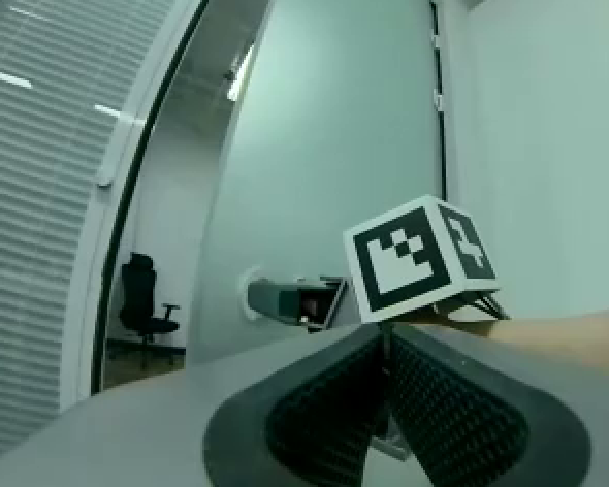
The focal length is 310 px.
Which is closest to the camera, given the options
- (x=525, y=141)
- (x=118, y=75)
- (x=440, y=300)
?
(x=440, y=300)

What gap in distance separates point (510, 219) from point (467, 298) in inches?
39.25

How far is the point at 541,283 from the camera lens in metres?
0.825

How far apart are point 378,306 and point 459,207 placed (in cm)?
87.5

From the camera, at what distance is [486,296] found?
0.624 ft

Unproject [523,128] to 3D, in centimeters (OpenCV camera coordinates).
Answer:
(80.5, -40.6, 91.3)

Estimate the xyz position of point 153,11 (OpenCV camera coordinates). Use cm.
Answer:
(-37.5, -49.7, 58.1)

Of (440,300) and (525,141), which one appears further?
(525,141)

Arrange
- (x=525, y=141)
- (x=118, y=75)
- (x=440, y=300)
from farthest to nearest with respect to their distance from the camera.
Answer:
1. (x=525, y=141)
2. (x=118, y=75)
3. (x=440, y=300)

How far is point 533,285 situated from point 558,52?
2.934 ft

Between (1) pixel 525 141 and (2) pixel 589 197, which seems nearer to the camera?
(2) pixel 589 197

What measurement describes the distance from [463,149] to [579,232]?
486 millimetres

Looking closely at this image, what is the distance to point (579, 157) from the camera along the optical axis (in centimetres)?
72.2

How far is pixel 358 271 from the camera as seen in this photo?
197mm

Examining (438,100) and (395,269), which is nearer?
(395,269)

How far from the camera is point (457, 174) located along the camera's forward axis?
932mm

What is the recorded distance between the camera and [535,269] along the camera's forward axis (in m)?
0.850

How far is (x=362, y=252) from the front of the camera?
0.198m

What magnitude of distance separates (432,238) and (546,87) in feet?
3.850

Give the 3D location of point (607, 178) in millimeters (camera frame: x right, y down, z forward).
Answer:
(896, -153, 640)

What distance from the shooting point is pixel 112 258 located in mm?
551

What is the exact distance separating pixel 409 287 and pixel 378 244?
3.4cm

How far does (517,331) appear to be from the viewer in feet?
0.543
